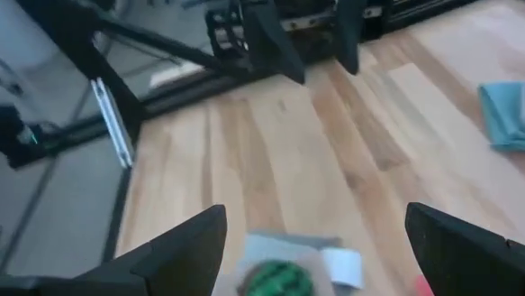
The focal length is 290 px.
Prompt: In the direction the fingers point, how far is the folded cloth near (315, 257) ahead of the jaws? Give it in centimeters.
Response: About 13.7cm.

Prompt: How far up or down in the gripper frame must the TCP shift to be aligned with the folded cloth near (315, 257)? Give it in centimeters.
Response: Go 12.7cm down.

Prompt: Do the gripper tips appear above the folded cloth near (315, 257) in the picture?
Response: Yes.

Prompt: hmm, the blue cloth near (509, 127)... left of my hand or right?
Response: Hmm, right.

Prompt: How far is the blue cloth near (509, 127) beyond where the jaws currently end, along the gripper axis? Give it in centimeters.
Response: 22.1cm more.

